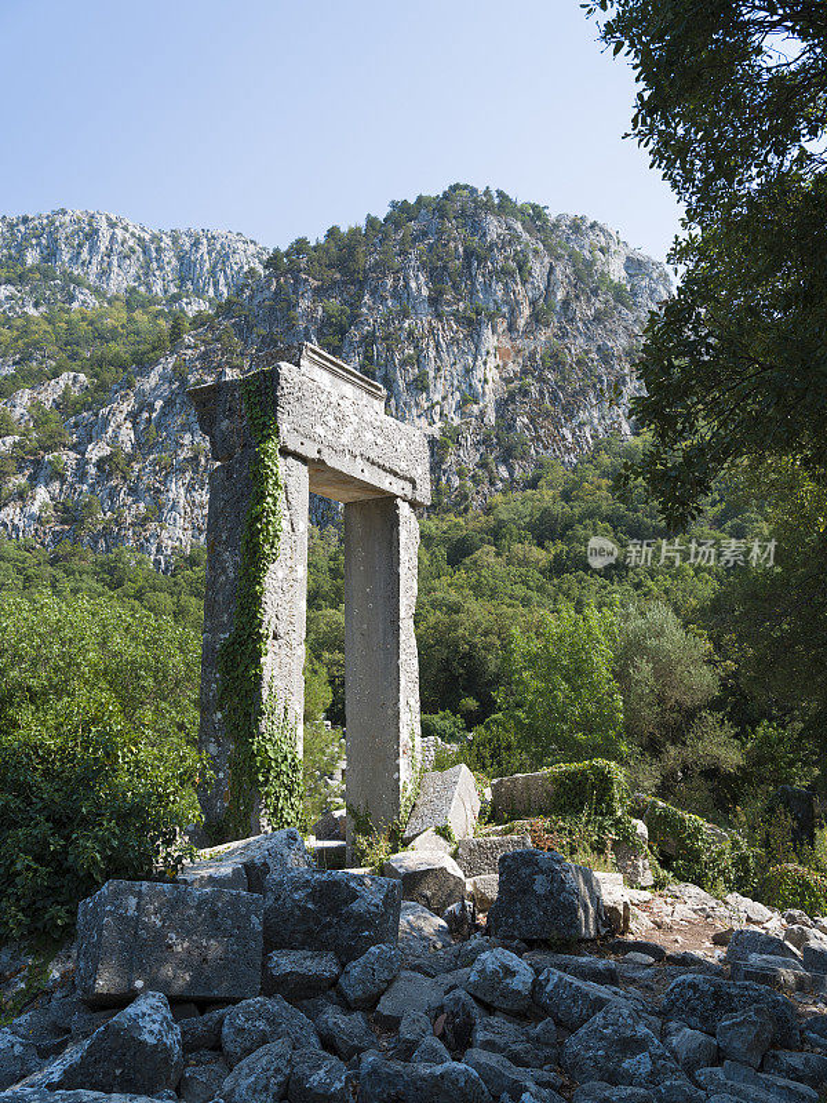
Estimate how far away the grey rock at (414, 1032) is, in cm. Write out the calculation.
Edge pixels: (409, 1011), (409, 1059)
Actual span ≈ 24.1 cm
Apparent span = 1059 - 1011 = 48 px
Focal length ≈ 770 px
Distance = focal length × actual span / apparent span = 770 × 24.1 / 48 = 386.6 cm
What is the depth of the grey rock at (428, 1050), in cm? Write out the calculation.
Edge pixels: (410, 1057), (451, 1057)
Actual span ≈ 19.1 cm
Apparent span = 451 - 410 = 41 px
Distance = focal length × actual span / apparent span = 770 × 19.1 / 41 = 358.7 cm
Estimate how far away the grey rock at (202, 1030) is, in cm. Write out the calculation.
Edge pixels: (177, 1023), (227, 1012)
Actual span ≈ 24.6 cm
Apparent span = √((227 - 177)² + (1023 - 1012)²) = 51 px
Distance = focal length × actual span / apparent span = 770 × 24.6 / 51 = 371.4 cm
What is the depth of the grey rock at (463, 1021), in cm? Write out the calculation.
Edge pixels: (470, 995), (445, 1046)
Actual span ≈ 29.4 cm
Apparent span = √((470 - 445)² + (1046 - 995)²) = 57 px
Distance = focal length × actual span / apparent span = 770 × 29.4 / 57 = 397.2 cm
